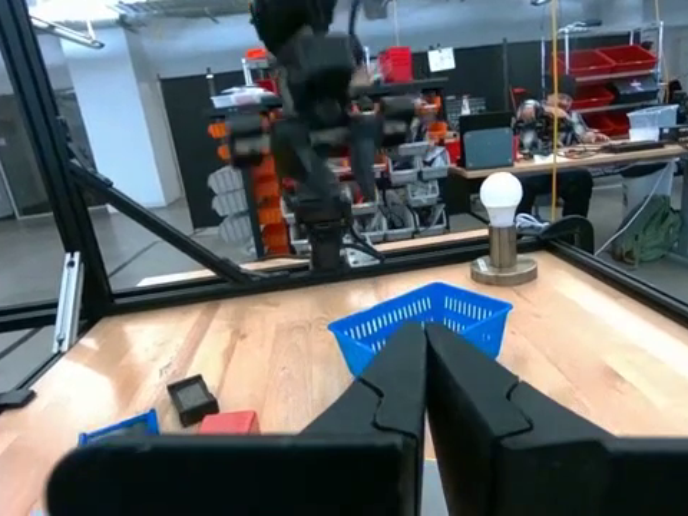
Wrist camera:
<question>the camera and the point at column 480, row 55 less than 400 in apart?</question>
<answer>Yep</answer>
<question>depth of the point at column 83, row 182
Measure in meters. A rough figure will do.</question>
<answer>0.69 m</answer>
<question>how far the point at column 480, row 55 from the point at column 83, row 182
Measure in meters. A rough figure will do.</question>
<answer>3.72 m</answer>
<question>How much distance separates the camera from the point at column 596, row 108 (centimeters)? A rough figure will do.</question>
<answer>326 cm</answer>
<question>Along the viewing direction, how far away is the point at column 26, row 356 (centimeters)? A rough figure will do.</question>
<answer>268 cm</answer>
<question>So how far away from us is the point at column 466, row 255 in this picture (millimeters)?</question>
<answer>749 mm</answer>
